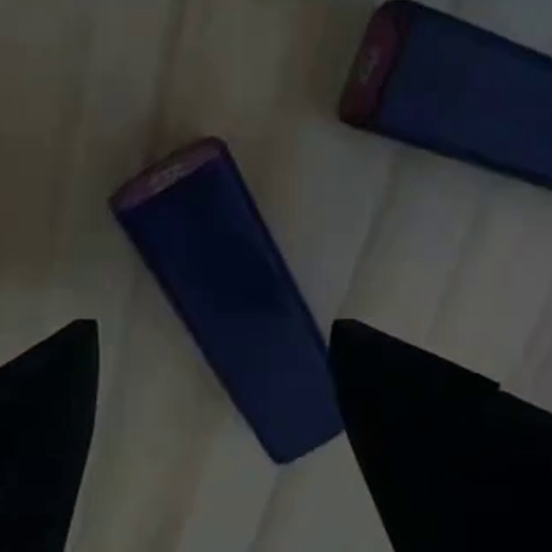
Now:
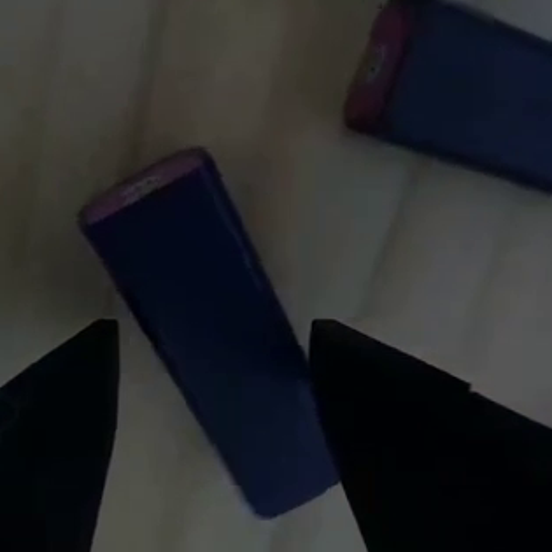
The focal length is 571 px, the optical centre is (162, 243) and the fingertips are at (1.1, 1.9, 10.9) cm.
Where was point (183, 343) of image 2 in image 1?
[206, 308]
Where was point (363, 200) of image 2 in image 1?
[355, 185]
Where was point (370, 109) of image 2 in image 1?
[364, 106]
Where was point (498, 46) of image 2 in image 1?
[476, 51]
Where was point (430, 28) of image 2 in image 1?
[420, 35]
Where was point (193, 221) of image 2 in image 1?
[214, 206]
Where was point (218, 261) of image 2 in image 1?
[236, 241]
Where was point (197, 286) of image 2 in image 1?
[218, 262]
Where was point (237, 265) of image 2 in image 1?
[253, 244]
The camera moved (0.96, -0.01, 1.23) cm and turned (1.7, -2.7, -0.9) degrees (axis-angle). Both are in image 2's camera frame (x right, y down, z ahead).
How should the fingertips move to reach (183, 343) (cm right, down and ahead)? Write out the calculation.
In image 1: (206, 308)
Lens distortion: small
Corrected for the turn = (206, 308) rotated by (-1.7, 2.7, 0.9) degrees = (232, 326)
Shift in x = 232 - 183 = 49 px
Pixels from centre = 232 - 162 = 70 px
Depth = (focal length * move right - pixels from centre * move ahead) / shift = (571 * 0.96 - 70 * 1.23) / 49 = (548.16 - 86.1) / 49 = 462.06 / 49 = 9.4 cm
Right of the camera = (x - centre x) * depth / focal length = (183 - 162) * 9.4 / 571 = 0.3 cm
Down from the camera = (y - centre y) * depth / focal length = (343 - 243) * 9.4 / 571 = 1.6 cm
Offset = (right, down, depth) - fingertips = (0.3, 1.6, 9.4) - (1.1, 1.9, 10.9) = (-0.8, -0.3, -1.5) cm
Between the fingers? yes
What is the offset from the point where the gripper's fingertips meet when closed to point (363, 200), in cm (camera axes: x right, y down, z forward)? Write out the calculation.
In image 1: (355, 185)
Lens distortion: small
Corrected for the turn = (355, 185) rotated by (-1.7, 2.7, 0.9) degrees = (386, 205)
Shift in x = 386 - 363 = 23 px
Pixels from centre = 386 - 162 = 224 px
Depth = (focal length * move right - pixels from centre * move ahead) / shift = (571 * 0.96 - 224 * 1.23) / 23 = (548.16 - 275.52) / 23 = 272.64 / 23 = 11.9 cm
Right of the camera = (x - centre x) * depth / focal length = (363 - 162) * 11.9 / 571 = 4.2 cm
Down from the camera = (y - centre y) * depth / focal length = (200 - 243) * 11.9 / 571 = -0.9 cm
Offset = (right, down, depth) - fingertips = (4.2, -0.9, 11.9) - (1.1, 1.9, 10.9) = (3.1, -2.8, 1.0) cm
Between the fingers? no
